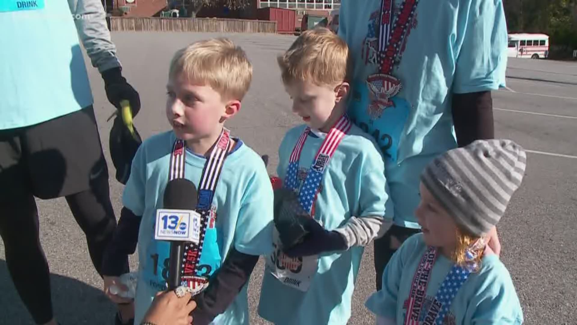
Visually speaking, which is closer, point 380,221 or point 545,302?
point 380,221

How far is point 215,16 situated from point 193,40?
32938mm

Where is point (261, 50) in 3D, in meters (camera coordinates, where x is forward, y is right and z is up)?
(22.03, -1.16, 4.73)

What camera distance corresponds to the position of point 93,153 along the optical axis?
2.47 meters

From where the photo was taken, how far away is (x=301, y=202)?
2025 millimetres

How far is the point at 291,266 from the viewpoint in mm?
2086

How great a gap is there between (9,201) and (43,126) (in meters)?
0.42

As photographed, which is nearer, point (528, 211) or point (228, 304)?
point (228, 304)

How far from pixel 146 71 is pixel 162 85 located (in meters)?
2.09

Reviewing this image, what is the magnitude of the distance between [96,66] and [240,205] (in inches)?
50.0

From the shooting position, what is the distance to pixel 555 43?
39875 mm

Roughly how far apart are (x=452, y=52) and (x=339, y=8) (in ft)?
2.27

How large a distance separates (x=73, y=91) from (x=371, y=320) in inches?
84.5

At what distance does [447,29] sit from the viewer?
5.90ft

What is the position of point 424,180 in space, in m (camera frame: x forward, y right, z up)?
(1.66, 0.43, -0.06)

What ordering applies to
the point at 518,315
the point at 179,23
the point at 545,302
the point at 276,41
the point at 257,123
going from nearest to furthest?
the point at 518,315
the point at 545,302
the point at 257,123
the point at 276,41
the point at 179,23

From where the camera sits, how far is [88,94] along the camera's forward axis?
249 centimetres

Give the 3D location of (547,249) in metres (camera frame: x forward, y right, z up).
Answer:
(4.18, 2.08, -0.69)

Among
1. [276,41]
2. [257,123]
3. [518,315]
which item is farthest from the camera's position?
[276,41]

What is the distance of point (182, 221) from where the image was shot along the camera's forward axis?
159cm

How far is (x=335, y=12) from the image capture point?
262cm

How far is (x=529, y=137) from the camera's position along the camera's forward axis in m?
8.26

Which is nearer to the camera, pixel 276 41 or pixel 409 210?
pixel 409 210
